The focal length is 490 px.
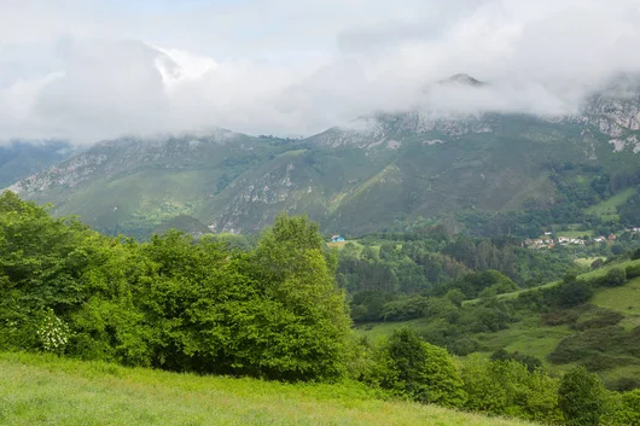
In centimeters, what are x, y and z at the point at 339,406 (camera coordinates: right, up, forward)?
(122, -1174, 3006)

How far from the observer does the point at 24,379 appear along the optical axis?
23.7 m

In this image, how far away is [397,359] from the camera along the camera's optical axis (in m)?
55.5

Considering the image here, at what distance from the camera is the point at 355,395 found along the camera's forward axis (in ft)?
120

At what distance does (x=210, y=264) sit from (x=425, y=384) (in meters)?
28.9

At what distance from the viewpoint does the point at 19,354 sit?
31032mm

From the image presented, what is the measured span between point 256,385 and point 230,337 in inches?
222

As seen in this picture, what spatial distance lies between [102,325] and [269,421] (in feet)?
62.6

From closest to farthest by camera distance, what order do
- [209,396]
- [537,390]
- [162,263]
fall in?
[209,396]
[162,263]
[537,390]

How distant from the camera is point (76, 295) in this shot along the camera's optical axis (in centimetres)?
3508

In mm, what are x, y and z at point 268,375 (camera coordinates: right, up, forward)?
(-4039, -12873, 39174)

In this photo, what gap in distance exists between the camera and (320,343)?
127 feet

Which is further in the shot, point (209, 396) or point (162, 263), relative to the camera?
point (162, 263)

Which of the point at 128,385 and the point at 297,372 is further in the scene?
the point at 297,372

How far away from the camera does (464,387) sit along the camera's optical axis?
6271cm

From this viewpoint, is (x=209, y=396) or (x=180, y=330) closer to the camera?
(x=209, y=396)

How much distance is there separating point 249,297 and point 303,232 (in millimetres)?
10007

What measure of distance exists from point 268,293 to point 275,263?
2.67 m

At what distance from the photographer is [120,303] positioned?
3659 cm

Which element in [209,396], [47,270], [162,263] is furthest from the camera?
[162,263]

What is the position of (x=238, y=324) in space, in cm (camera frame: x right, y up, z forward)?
(-625, -854, 3817)

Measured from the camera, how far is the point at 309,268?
140 feet

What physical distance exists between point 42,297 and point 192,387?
13.2 m
